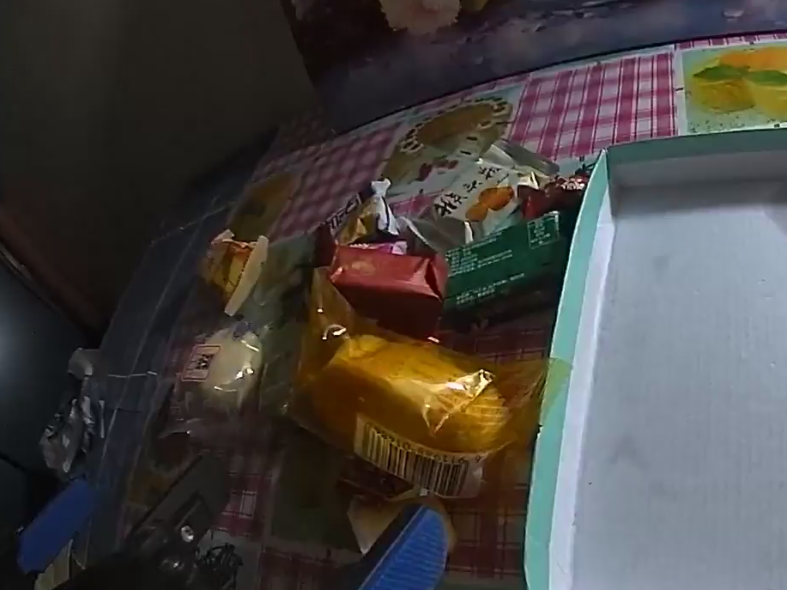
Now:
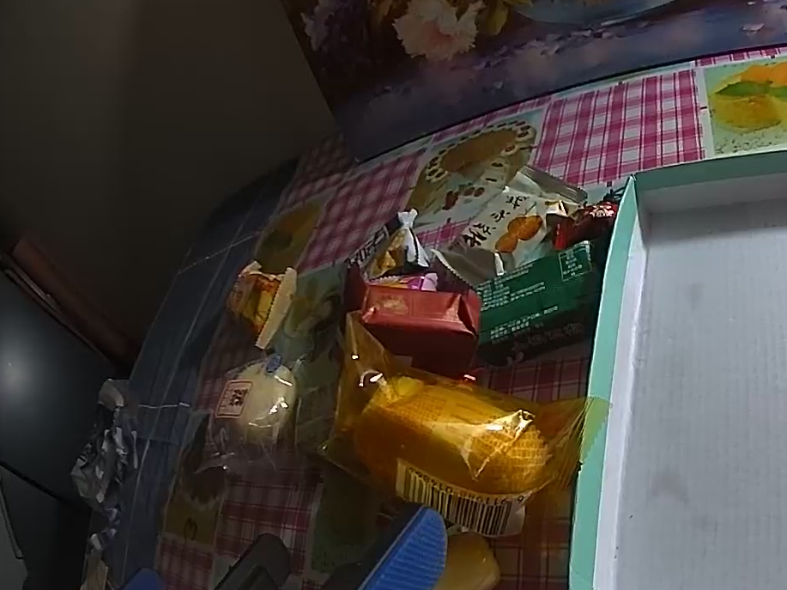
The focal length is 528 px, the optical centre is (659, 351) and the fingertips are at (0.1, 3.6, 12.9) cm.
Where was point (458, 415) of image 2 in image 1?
[419, 371]
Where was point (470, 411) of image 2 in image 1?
[432, 368]
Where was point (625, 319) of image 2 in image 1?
[590, 288]
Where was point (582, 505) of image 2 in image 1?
[540, 470]
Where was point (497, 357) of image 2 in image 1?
[462, 323]
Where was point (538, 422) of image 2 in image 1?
[499, 382]
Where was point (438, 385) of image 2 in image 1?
[401, 343]
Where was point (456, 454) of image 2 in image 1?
[414, 410]
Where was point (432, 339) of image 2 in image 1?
[398, 301]
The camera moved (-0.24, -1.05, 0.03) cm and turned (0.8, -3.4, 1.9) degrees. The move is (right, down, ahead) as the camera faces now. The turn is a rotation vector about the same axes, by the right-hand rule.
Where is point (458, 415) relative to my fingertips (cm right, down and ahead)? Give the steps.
Match in image 1: (419, 371)
Lens distortion: significant, but it mostly cancels in the depth
With the camera's turn undone = (419, 371) rotated by (-0.8, 3.4, -1.9) degrees = (457, 385)
Disparity in y = 385 - 415 = -30 px
Pixels from centre = 385 - 351 = 34 px
Depth = (focal length * move down - pixels from centre * move ahead) / disparity = (528 * (-1.05) - 34 * 0.03) / (-30) = (-554.4 - 1.02) / (-30) = -555.42 / (-30) = 18.5 cm
Right of the camera ≈ -7.5 cm
Down from the camera ≈ 2.4 cm
From the fingertips = (right, down, depth) - fingertips = (-7.5, 2.4, 18.5) - (0.1, 3.6, 12.9) = (-7.6, -1.2, 5.6) cm
Would closing now pinch that exact spot? no
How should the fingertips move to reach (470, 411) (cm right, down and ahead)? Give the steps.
Match in image 1: (432, 368)
Lens distortion: small
With the camera's turn undone = (432, 368) rotated by (-0.8, 3.4, -1.9) degrees = (469, 382)
Disparity in y = 382 - 411 = -29 px
Pixels from centre = 382 - 351 = 31 px
Depth = (focal length * move down - pixels from centre * move ahead) / disparity = (528 * (-1.05) - 31 * 0.03) / (-29) = (-554.4 - 0.93) / (-29) = -555.33 / (-29) = 19.1 cm
Right of the camera ≈ -7.2 cm
Down from the camera ≈ 2.3 cm
From the fingertips = (right, down, depth) - fingertips = (-7.2, 2.3, 19.1) - (0.1, 3.6, 12.9) = (-7.3, -1.3, 6.2) cm
Would closing now pinch that exact spot? no
